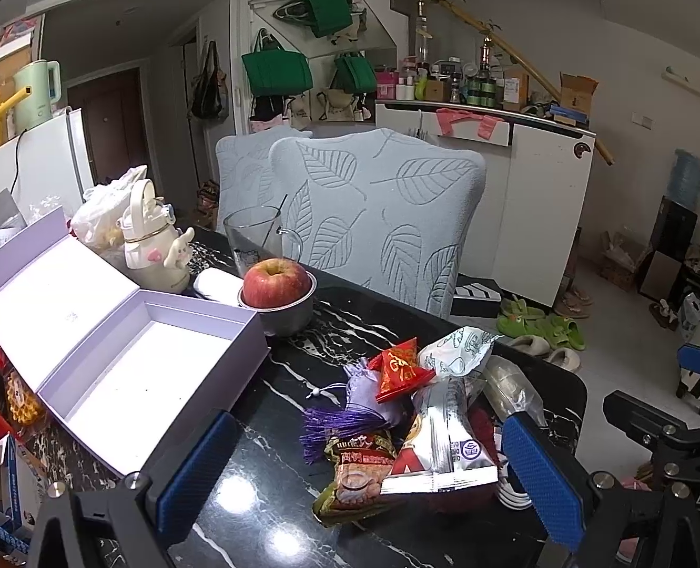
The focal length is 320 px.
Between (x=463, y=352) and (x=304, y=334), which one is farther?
(x=304, y=334)

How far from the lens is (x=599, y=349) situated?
4.175 ft

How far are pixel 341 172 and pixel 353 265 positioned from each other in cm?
18.8

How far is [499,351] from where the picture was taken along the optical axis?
35.1cm

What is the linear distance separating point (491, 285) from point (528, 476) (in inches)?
65.15

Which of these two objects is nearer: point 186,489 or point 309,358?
point 186,489

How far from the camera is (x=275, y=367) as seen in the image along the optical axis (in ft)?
1.136

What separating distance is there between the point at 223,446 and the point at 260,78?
2051 millimetres

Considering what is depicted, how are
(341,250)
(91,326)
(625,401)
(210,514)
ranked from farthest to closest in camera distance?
(341,250)
(91,326)
(210,514)
(625,401)

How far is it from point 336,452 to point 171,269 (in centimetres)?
38.7

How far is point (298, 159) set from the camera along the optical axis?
632mm

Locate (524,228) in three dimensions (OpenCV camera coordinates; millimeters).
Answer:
(857, -296, 1429)

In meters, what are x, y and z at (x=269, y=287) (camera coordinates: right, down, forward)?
(-0.088, 0.003, 0.347)

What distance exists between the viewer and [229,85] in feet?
5.676

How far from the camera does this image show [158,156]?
3.091 metres

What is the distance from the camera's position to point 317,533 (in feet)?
0.625

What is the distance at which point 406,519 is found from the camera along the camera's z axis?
19.6 cm

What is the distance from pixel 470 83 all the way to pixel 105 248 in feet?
5.313

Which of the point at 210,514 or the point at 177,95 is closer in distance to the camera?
the point at 210,514

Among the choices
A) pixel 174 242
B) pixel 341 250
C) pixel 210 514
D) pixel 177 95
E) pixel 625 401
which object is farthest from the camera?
pixel 177 95

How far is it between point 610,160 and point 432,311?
163.1 cm

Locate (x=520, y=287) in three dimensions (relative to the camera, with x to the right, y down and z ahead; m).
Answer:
(0.916, 0.003, 1.569)

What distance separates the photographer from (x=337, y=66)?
6.932ft
